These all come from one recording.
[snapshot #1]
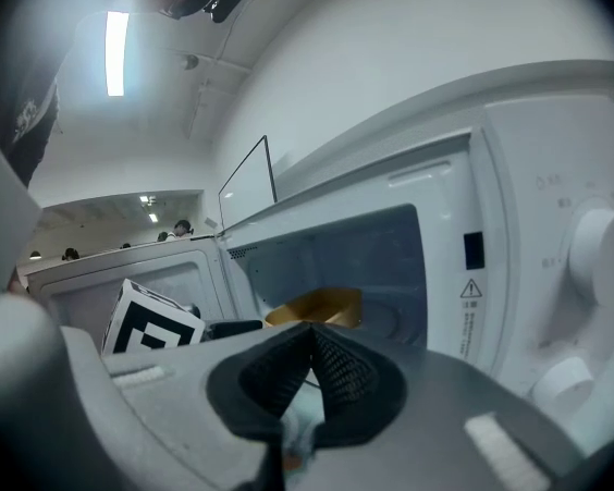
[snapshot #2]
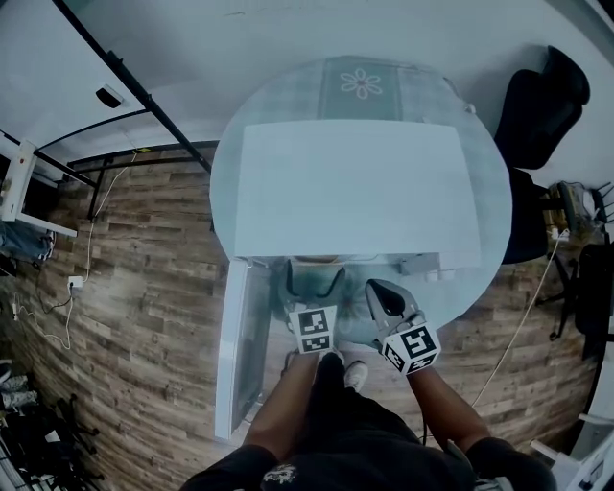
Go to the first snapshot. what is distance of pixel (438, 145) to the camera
7.4 cm
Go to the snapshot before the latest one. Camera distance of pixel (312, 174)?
113.3 cm
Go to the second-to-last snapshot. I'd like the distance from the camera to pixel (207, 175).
242.5 cm
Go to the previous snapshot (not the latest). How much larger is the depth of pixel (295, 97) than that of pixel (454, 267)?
85.5 cm
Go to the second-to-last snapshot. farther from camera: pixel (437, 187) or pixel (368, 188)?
pixel (368, 188)
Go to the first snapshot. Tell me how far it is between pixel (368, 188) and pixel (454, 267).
8.0 cm
